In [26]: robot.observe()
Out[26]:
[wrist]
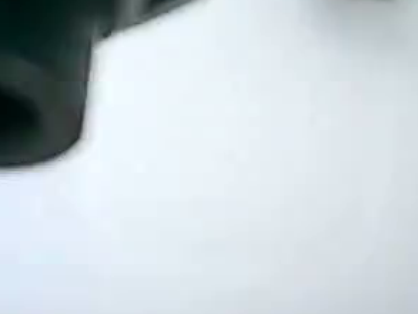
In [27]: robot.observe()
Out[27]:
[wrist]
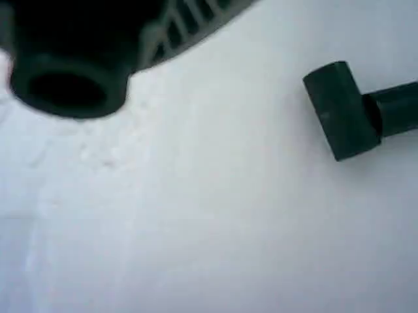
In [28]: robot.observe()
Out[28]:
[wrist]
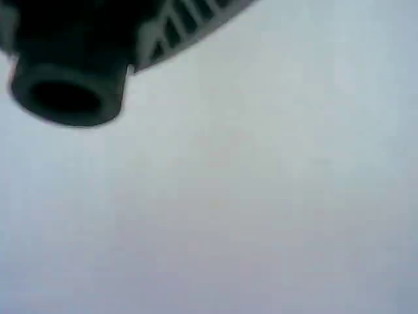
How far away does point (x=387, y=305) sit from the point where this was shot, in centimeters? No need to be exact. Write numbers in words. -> Twenty-one centimetres.
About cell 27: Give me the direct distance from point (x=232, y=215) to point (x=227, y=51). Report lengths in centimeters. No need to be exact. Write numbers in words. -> Fourteen centimetres.
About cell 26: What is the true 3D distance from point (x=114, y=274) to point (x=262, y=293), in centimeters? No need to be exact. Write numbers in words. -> Six centimetres.
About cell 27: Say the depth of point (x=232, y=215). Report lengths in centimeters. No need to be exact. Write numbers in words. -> Twenty-five centimetres.
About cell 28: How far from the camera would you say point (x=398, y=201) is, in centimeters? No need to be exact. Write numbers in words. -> Twenty centimetres.
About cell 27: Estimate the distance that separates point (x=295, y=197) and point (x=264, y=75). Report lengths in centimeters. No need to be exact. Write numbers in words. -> Ten centimetres.
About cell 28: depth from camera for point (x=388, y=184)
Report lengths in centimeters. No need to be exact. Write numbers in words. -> Twenty centimetres.
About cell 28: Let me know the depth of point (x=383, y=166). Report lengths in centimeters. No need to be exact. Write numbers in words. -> Twenty centimetres.
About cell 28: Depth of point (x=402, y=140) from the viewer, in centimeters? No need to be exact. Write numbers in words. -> Twenty centimetres.
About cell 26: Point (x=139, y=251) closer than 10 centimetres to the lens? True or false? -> False.
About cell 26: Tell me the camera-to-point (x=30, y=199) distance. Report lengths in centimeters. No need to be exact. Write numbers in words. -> Twenty-six centimetres.
